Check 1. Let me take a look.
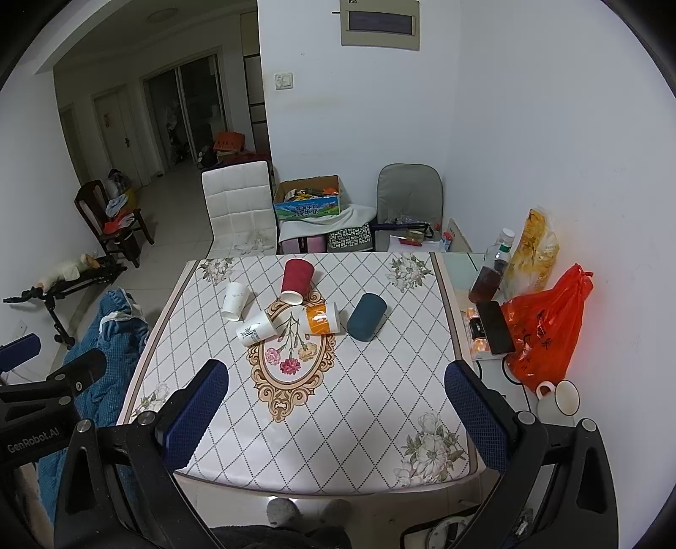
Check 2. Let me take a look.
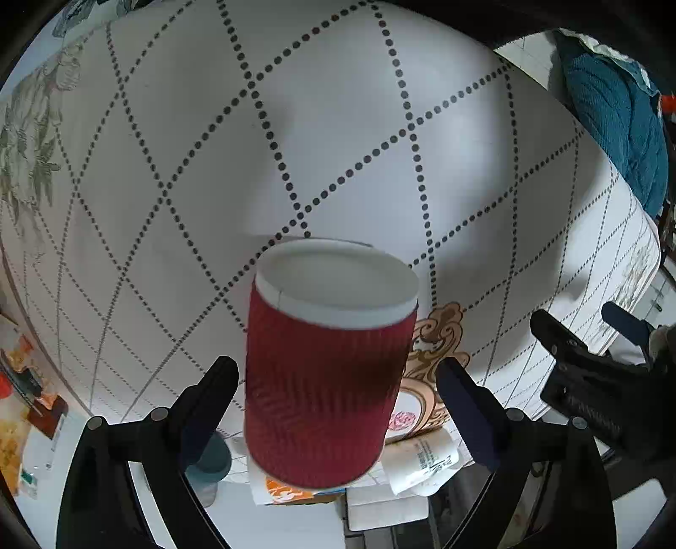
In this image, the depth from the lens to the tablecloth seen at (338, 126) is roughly 3 inches.
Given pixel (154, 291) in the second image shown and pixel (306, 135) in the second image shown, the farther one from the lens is pixel (154, 291) in the second image shown.
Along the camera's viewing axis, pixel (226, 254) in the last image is 5 inches out.
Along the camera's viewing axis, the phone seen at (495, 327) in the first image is 21 inches out.
